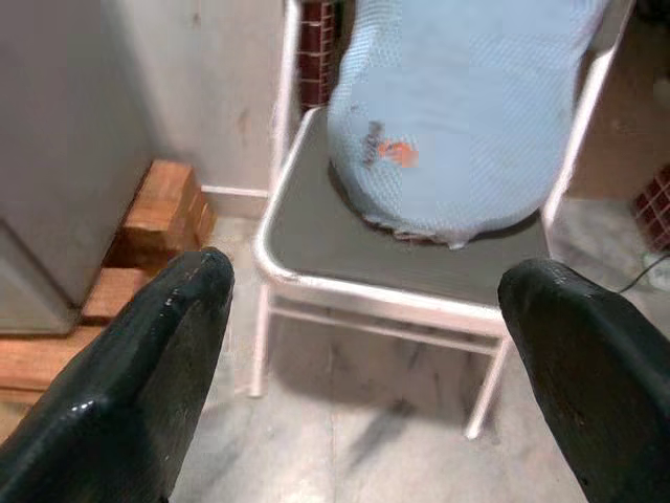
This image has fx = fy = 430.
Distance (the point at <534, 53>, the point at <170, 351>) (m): 0.518
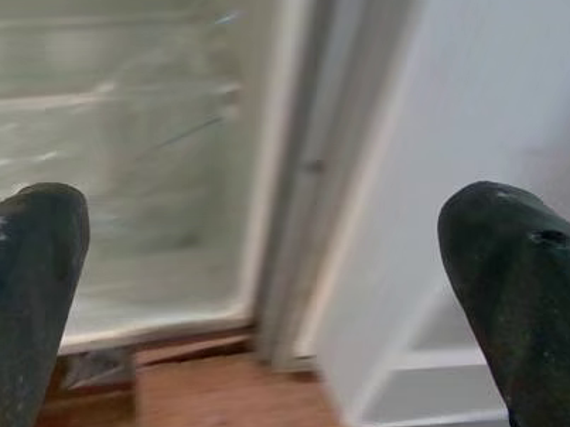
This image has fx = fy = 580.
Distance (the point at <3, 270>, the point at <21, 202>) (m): 0.019
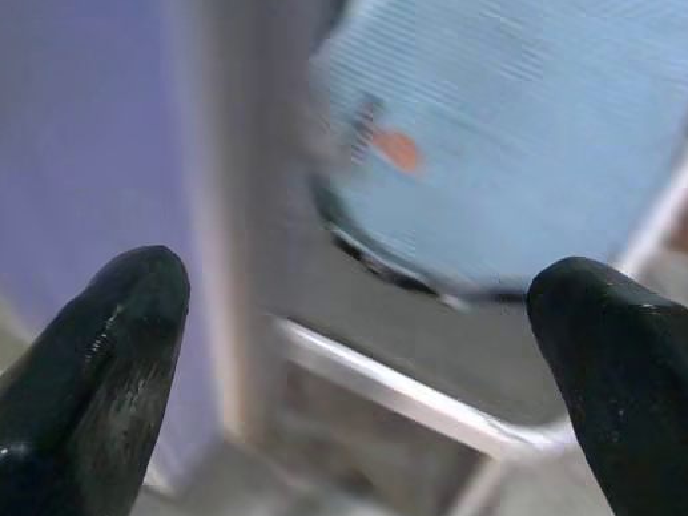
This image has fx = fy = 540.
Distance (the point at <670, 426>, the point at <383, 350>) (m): 0.361
